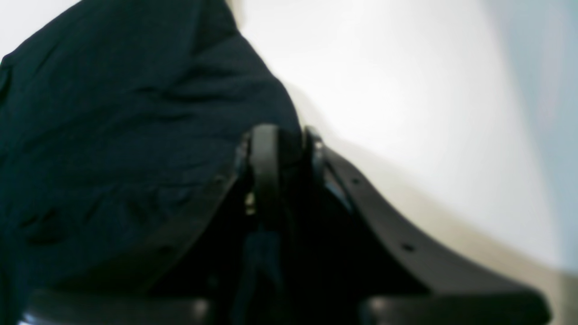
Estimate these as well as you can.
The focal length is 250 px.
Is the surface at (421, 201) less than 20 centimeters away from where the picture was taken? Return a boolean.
true
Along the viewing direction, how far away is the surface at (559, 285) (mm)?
Estimated at 88 millimeters.
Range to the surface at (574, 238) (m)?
About 0.089 meters.
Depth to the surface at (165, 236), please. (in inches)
Its depth is about 2.4 inches.
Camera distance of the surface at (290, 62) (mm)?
It's roughly 133 millimeters from the lens.
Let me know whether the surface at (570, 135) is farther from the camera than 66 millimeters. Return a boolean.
true
